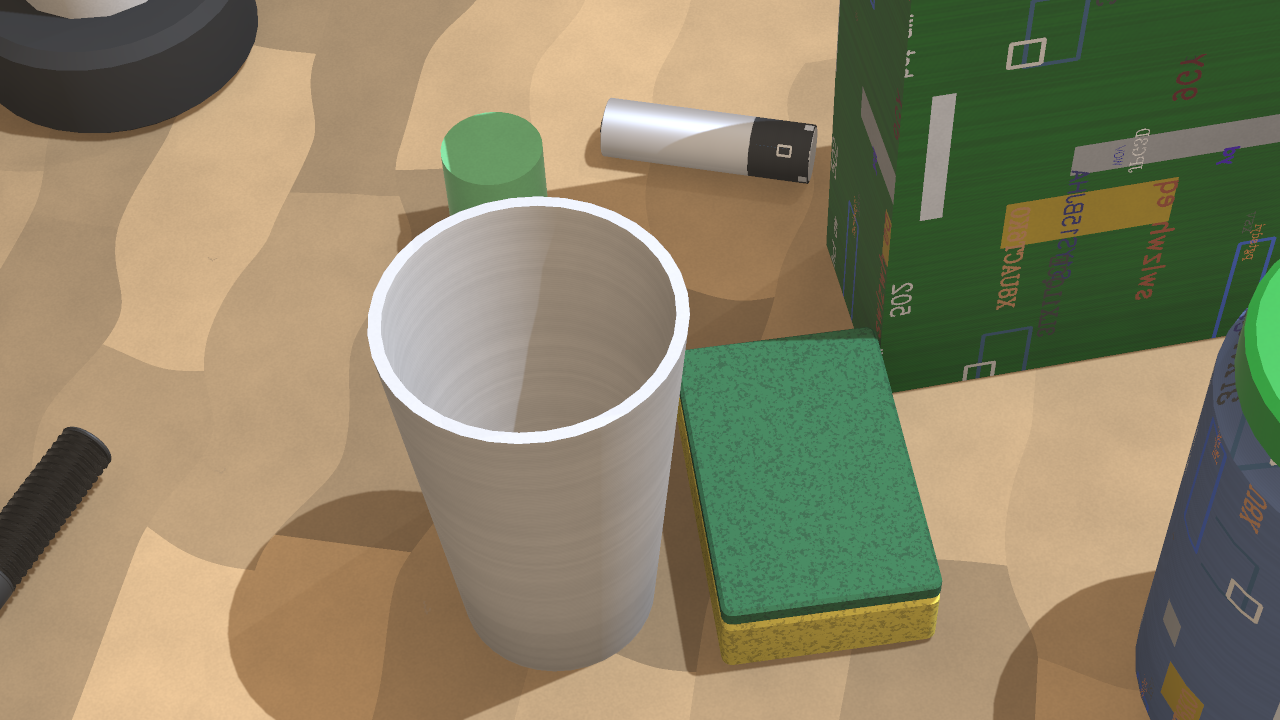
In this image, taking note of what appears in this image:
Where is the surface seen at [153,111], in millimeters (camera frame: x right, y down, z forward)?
(-154, -79, 670)

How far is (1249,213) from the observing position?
0.568m

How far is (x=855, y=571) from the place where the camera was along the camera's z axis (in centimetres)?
53.3

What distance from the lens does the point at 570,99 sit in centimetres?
68.0

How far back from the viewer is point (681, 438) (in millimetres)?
589

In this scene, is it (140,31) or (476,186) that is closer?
(476,186)

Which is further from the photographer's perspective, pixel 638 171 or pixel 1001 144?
pixel 638 171

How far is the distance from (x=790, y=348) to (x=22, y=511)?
0.210 m

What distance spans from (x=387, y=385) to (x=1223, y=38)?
220 mm

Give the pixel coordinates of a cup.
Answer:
(537, 360)

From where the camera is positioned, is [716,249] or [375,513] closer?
[375,513]

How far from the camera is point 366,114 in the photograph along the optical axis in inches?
26.73

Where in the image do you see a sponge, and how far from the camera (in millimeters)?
[805, 497], 547 millimeters

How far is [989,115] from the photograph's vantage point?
520mm

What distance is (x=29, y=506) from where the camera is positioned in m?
0.563

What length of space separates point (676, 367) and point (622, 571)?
7.0 cm

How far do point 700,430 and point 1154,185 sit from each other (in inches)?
5.31

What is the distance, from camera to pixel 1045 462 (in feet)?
1.918

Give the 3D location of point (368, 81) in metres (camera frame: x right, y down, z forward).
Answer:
(-0.088, -0.091, 0.689)
